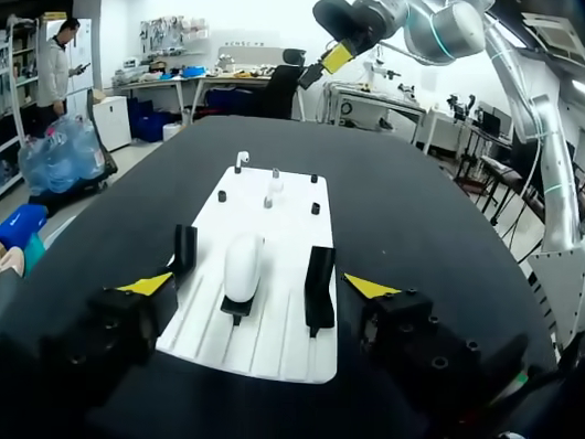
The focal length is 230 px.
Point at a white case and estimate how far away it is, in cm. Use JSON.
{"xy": [243, 265], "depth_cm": 15.8}
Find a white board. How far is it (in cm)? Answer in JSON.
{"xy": [282, 339], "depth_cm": 15.2}
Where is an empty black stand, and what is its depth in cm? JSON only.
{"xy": [319, 290], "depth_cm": 16.7}
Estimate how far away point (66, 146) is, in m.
1.25
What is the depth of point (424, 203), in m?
0.34
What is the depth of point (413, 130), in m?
2.26
